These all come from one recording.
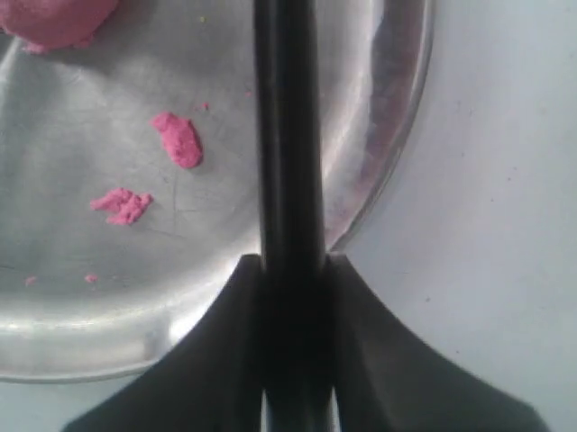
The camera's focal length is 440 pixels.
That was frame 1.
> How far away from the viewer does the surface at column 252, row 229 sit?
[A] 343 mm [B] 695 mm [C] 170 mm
[C] 170 mm
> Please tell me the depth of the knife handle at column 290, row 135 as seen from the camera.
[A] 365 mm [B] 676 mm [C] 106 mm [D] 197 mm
[C] 106 mm
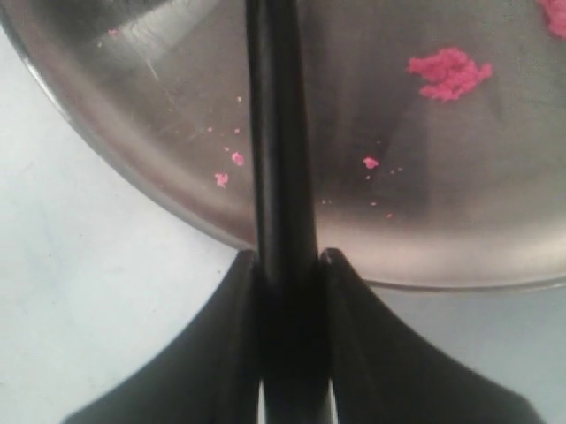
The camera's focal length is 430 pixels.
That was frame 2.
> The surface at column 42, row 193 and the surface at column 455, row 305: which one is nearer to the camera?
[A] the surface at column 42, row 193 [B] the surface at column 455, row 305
[B] the surface at column 455, row 305
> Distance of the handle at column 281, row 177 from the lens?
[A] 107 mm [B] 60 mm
[A] 107 mm
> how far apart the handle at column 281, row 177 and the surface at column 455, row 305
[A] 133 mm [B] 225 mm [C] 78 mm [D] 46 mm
[C] 78 mm
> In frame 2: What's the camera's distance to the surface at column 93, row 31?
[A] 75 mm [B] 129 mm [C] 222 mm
[B] 129 mm
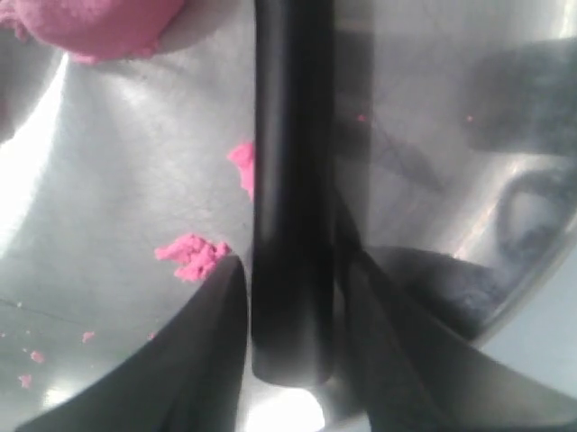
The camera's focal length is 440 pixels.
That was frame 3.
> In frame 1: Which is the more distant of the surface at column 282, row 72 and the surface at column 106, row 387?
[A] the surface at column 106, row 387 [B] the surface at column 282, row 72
[A] the surface at column 106, row 387
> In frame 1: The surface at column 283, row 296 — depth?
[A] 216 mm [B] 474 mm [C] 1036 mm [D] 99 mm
[D] 99 mm
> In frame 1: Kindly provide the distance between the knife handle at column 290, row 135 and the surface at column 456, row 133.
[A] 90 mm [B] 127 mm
[A] 90 mm
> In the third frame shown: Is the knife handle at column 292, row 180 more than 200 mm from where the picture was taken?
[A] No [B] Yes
[A] No
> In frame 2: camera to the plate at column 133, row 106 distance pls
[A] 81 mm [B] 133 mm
[B] 133 mm
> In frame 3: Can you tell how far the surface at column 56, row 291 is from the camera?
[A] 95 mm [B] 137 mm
[B] 137 mm
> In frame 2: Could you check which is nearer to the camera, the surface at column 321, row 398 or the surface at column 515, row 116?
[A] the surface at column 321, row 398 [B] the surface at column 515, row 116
[A] the surface at column 321, row 398
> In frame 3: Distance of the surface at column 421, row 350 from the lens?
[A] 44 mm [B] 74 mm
[B] 74 mm
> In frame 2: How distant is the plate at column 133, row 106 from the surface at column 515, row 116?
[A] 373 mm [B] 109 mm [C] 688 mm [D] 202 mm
[B] 109 mm
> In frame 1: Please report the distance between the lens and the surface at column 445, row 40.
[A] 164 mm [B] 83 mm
[A] 164 mm
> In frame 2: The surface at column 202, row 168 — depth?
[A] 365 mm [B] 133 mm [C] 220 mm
[B] 133 mm
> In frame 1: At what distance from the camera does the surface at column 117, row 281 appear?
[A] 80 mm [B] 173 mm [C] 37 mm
[B] 173 mm
